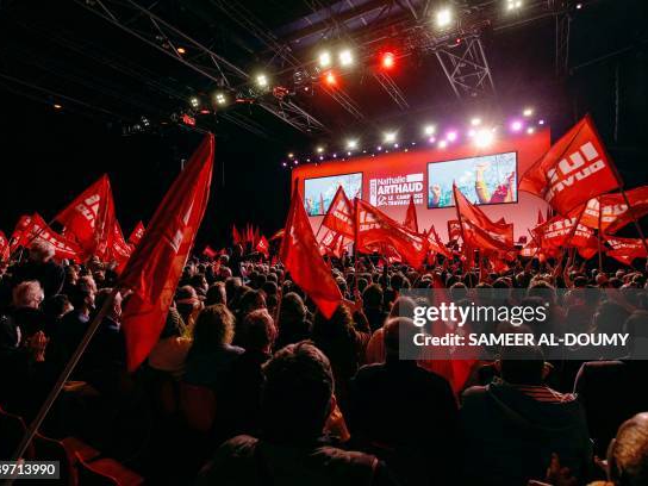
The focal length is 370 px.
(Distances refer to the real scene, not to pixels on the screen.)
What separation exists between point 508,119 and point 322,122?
8.30 meters

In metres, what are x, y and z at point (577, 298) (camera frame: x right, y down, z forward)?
(3.60, 0.79, 5.19)

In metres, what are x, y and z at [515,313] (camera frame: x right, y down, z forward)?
(2.11, 0.78, 4.04)

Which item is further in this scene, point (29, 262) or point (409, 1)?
point (409, 1)

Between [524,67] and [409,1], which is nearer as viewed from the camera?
[409,1]

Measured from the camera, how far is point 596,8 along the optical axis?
32.5ft

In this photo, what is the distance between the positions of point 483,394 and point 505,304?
3.01 metres

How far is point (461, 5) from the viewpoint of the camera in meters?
8.29

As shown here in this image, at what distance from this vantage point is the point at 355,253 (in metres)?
5.17

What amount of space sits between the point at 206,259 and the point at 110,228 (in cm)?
1249

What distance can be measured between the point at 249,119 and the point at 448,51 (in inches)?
391

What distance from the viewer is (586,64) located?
1173 centimetres

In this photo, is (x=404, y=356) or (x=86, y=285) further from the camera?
(x=86, y=285)

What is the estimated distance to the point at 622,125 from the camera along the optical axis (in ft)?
37.2

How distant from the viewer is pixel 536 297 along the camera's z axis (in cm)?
404

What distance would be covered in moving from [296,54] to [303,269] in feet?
33.6

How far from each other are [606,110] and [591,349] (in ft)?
37.8

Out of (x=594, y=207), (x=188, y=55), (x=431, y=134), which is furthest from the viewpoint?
(x=431, y=134)

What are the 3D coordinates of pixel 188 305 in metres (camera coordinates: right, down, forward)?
(-1.47, 0.68, 4.07)

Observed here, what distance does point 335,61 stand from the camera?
10530 millimetres

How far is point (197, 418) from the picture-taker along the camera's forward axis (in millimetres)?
2652

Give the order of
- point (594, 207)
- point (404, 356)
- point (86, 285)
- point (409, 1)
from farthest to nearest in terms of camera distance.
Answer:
point (409, 1) > point (594, 207) > point (86, 285) > point (404, 356)

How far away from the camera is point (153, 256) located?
2123 mm
